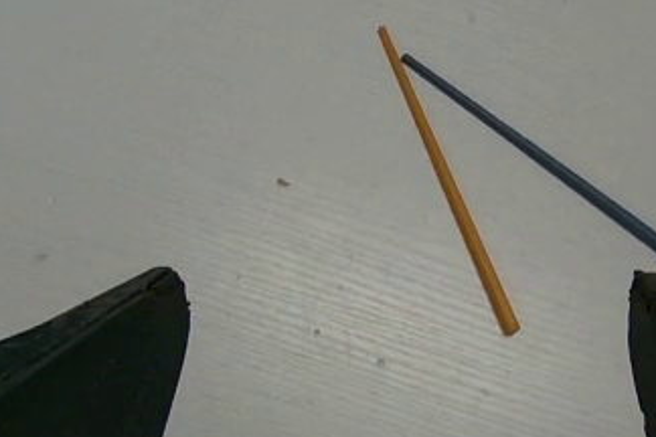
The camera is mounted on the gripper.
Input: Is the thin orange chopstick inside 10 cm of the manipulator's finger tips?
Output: Nope.
